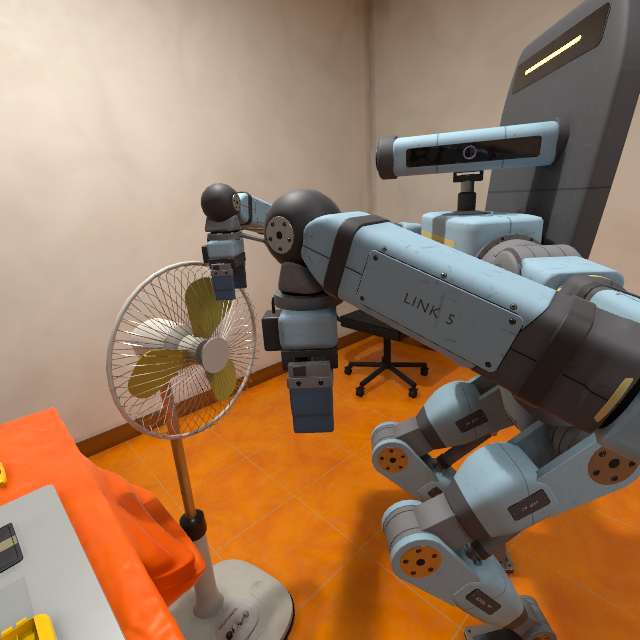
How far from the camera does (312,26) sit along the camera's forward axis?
2464 millimetres

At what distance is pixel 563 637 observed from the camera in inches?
42.27

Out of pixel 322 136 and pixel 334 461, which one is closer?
pixel 334 461

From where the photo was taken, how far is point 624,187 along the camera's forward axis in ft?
6.468

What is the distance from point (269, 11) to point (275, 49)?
18.9 cm

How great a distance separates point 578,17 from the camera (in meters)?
0.670

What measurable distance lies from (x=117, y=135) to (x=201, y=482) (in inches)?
66.69

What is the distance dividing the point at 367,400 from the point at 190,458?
107.5 centimetres

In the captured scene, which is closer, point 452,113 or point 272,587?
point 272,587

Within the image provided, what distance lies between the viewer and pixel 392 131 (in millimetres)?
2860

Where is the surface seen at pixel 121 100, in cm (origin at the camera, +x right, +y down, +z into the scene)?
(-94.6, -104.6, 181.4)

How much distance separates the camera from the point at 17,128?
1.579m

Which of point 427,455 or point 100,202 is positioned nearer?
point 427,455

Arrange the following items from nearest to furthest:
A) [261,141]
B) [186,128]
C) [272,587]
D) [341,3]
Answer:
[272,587] → [186,128] → [261,141] → [341,3]

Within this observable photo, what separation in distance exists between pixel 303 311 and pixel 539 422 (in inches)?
30.95

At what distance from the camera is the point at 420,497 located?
3.961 ft

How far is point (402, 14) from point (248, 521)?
3188 mm

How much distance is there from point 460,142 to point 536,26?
2054 millimetres

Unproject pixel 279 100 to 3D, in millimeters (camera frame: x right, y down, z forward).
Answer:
(-255, -1382, 2397)

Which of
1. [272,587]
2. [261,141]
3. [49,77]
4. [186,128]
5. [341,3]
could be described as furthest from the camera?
[341,3]

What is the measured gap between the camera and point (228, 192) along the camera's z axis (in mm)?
730

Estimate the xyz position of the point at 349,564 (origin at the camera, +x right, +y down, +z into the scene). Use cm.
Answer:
(10.3, 85.1, 132.5)

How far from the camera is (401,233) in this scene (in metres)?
0.310
